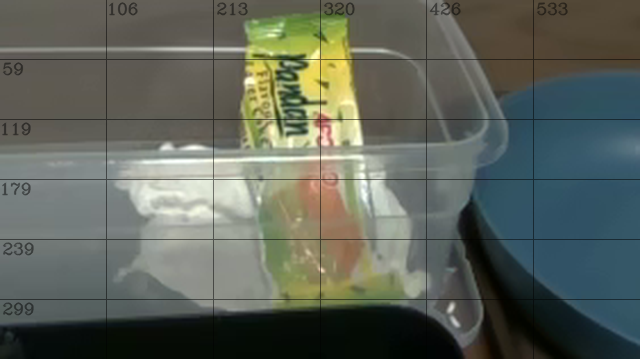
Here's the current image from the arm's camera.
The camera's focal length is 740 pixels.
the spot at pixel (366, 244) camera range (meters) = 0.273
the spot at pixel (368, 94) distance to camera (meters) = 0.357
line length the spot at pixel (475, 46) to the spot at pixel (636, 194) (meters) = 0.180
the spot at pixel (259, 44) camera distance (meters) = 0.323
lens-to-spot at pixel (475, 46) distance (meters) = 0.513
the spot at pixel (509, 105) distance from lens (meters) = 0.362
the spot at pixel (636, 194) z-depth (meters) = 0.374
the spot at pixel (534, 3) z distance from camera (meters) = 0.572
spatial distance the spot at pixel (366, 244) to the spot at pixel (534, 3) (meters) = 0.374
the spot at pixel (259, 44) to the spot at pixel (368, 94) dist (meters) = 0.063
